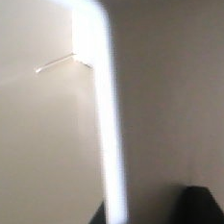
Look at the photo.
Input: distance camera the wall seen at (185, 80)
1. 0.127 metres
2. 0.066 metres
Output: 1.
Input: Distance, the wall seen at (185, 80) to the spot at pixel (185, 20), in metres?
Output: 0.017 metres
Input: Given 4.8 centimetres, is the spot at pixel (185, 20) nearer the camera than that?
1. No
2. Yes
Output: 1.
